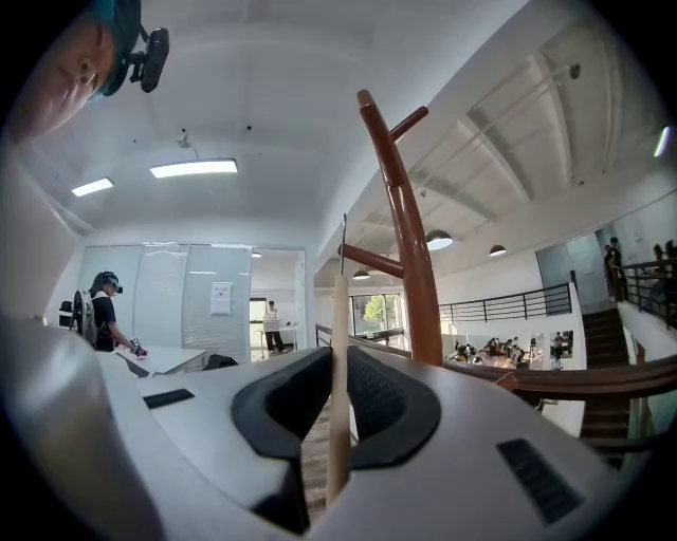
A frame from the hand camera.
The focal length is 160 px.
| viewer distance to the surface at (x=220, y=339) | 2.1 metres. |
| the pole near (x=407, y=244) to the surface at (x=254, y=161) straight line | 3.1 metres. |
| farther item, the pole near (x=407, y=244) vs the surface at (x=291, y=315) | The surface at (x=291, y=315). |
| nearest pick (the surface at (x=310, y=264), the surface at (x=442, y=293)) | The surface at (x=310, y=264). |
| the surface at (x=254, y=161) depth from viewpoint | 2.2 metres. |
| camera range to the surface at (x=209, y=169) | 1.4 metres. |
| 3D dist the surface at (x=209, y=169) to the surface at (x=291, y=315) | 3.7 metres. |
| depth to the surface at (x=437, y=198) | 3.1 metres. |
